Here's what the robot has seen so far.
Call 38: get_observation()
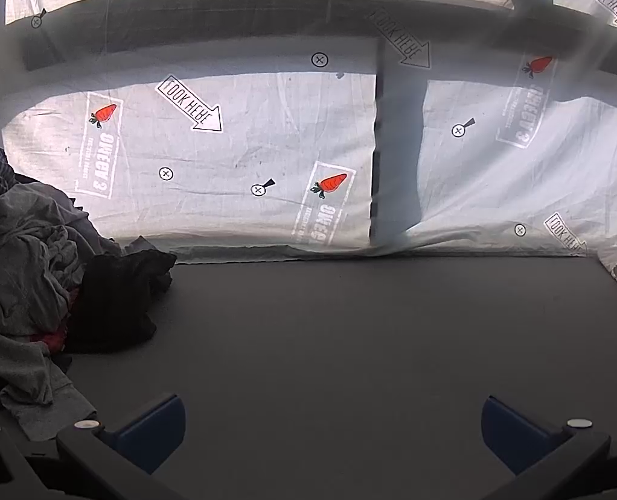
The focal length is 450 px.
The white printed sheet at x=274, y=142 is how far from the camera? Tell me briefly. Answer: The depth is 83.1 centimetres.
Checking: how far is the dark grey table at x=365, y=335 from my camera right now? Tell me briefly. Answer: It's about 64.2 centimetres away.
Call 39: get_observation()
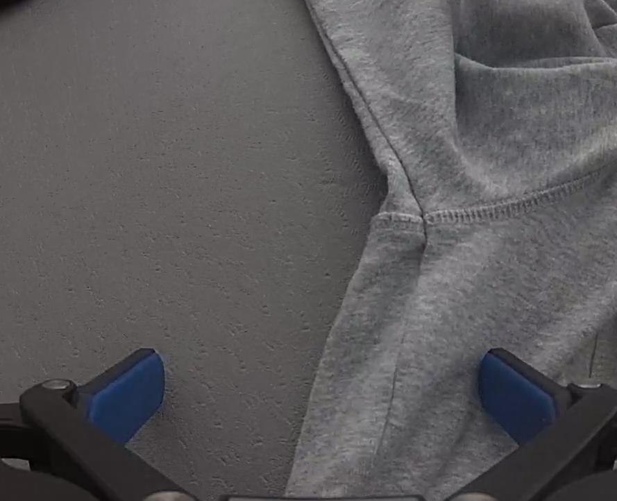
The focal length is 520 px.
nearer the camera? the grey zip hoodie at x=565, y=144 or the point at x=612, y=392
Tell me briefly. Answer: the point at x=612, y=392
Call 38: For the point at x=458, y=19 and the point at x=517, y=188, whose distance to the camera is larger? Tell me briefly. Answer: The point at x=517, y=188 is the more distant one.
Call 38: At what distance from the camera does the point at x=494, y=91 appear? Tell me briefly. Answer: I'd say 77.5 centimetres.
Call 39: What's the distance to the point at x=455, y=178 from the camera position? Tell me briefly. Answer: The camera is 16.2 centimetres from the point at x=455, y=178.
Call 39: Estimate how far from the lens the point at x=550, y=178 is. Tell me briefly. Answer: Looks like 15.3 centimetres.
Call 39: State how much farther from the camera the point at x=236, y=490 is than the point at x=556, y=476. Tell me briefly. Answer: Depth difference is 7.7 centimetres.
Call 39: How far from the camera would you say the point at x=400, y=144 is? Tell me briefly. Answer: It's roughly 17.1 centimetres from the lens.
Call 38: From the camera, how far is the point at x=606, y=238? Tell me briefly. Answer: Roughly 91.0 centimetres from the viewpoint.
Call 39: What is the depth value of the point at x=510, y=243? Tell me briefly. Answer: Approximately 15.0 centimetres.
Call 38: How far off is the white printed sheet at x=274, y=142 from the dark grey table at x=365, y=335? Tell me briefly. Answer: roughly 40.5 centimetres
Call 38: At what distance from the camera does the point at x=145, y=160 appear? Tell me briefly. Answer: Looks like 84.3 centimetres.
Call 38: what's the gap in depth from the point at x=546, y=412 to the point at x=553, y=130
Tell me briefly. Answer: Roughly 33.8 centimetres.
